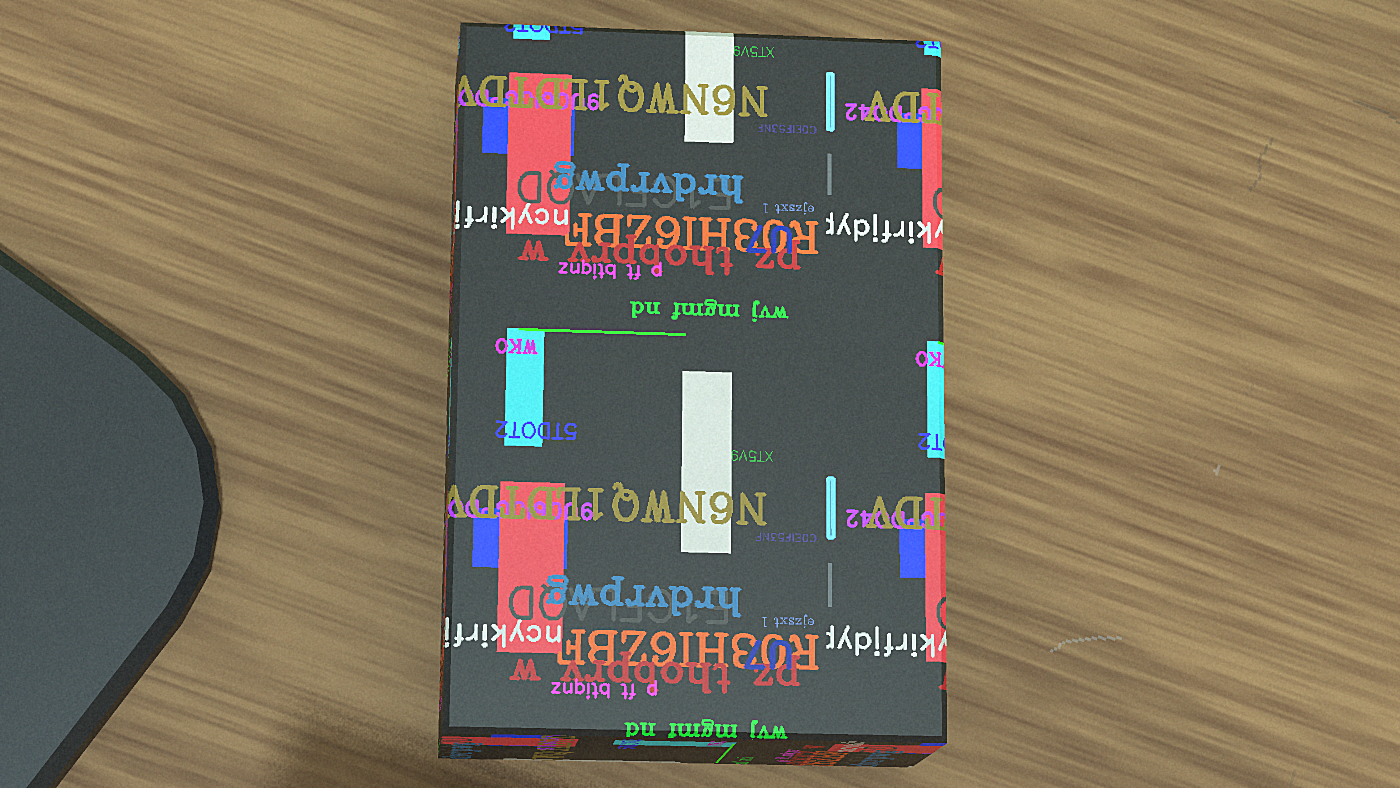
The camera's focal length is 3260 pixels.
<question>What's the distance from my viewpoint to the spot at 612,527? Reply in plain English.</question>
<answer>The distance between the lens and the spot at 612,527 is 417 mm.</answer>
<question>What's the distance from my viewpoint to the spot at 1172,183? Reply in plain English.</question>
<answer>In this image, the depth of the spot at 1172,183 is roughly 466 mm.</answer>
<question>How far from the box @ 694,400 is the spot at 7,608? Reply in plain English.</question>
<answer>In the real scene, the spot at 7,608 and the box @ 694,400 are separated by 94 mm, point to point.</answer>
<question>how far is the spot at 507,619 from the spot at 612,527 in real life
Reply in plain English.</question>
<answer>Taking depth into account, the spot at 612,527 and the spot at 507,619 are 18 mm apart.</answer>
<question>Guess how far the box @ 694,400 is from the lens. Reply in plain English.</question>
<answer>The z-distance from the camera to the box @ 694,400 is 422 mm.</answer>
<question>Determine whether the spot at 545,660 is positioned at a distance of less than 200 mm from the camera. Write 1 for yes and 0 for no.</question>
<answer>0</answer>
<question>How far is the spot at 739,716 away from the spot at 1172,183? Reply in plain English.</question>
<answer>Taking depth into account, the spot at 739,716 and the spot at 1172,183 are 108 mm apart.</answer>
